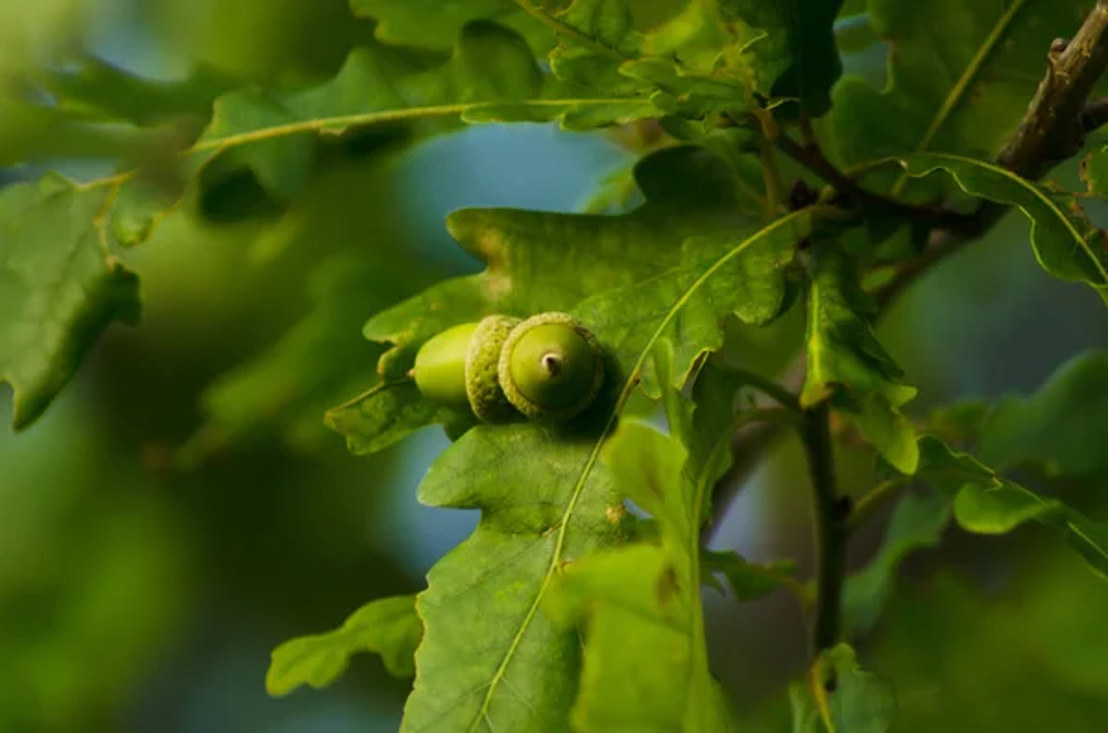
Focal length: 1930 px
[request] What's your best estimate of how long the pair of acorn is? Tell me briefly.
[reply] Roughly 0.029 meters.
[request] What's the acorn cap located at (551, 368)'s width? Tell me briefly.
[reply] Probably around 0.016 meters.
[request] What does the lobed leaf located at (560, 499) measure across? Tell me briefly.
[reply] Roughly 0.059 meters.
